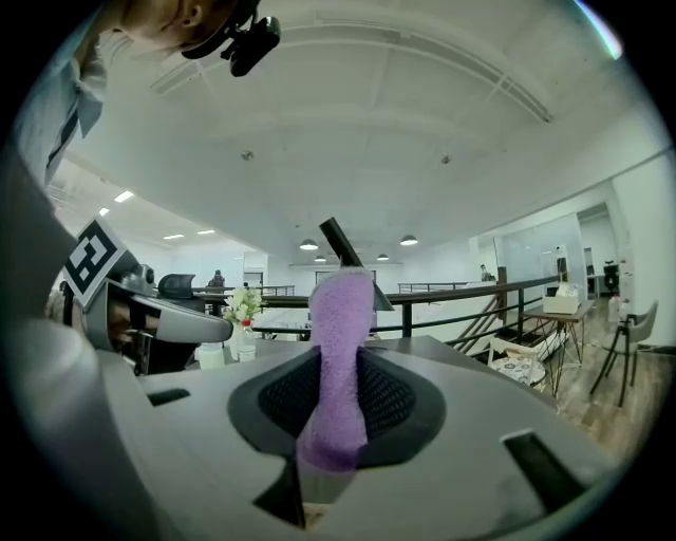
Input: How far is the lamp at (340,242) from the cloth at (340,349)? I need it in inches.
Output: 12.1
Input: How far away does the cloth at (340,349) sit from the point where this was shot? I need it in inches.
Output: 3.6
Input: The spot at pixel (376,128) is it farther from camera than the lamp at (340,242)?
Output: yes
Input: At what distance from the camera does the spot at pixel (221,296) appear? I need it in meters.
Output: 1.000
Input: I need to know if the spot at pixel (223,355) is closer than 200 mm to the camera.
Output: no
